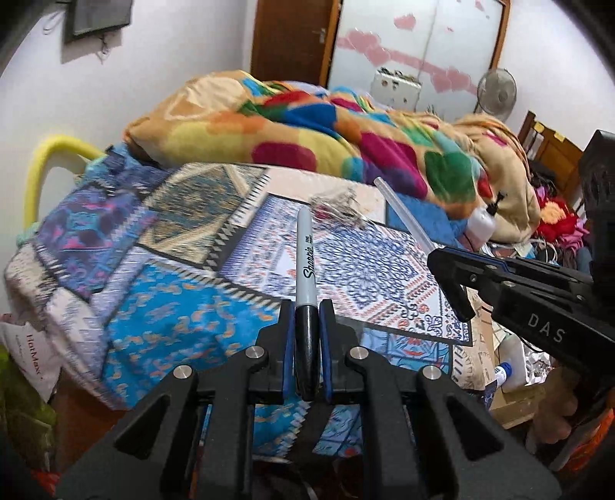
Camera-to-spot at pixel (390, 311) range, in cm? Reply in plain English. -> Maybe 25.6 cm.
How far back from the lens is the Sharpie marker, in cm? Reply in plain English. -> Roughly 13.7 cm from the viewpoint.
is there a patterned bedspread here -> yes
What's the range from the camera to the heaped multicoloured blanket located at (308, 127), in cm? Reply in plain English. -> I'd say 50.3 cm.
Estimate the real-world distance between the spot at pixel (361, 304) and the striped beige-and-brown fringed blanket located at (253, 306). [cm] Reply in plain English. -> I can't find the striped beige-and-brown fringed blanket in this picture.
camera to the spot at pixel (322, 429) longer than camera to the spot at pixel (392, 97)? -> no
